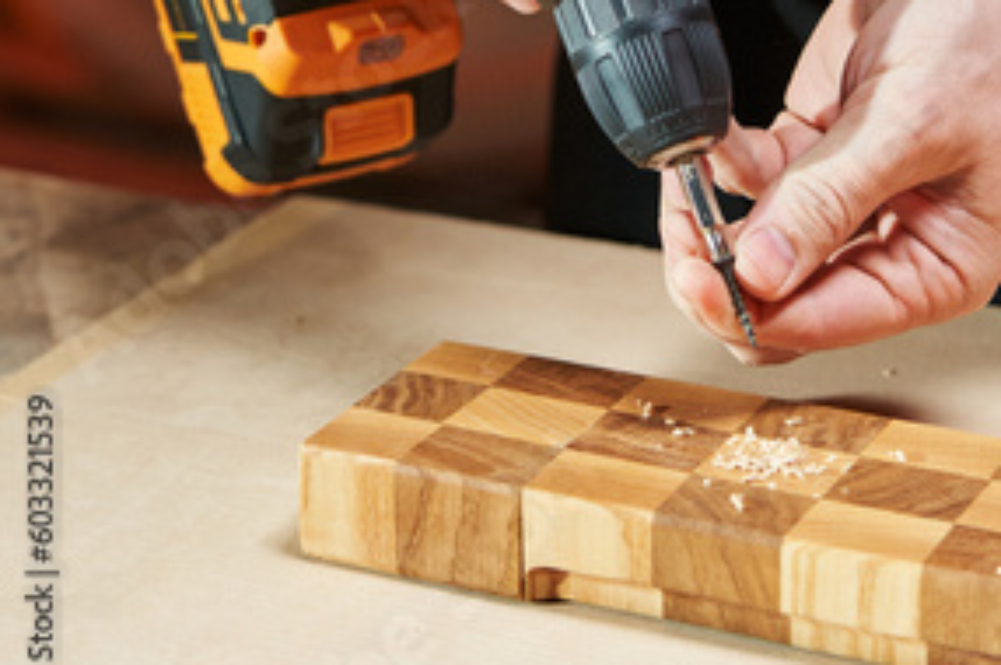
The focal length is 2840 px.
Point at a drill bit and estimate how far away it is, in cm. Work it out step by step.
Location: (715, 232)
Opposite edges: (687, 159), (754, 348)
Size in the image = √((754 - 687)² + (348 - 159)²) = 201 px
Actual size ≈ 4.8 cm
Depth = focal length × actual size / size in the image = 2840 × 4.8 / 201 = 67.8 cm
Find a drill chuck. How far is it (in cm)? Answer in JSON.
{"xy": [649, 57], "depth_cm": 65.7}
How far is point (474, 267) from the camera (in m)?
0.839
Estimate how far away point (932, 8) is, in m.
0.717
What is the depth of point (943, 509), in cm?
65.2
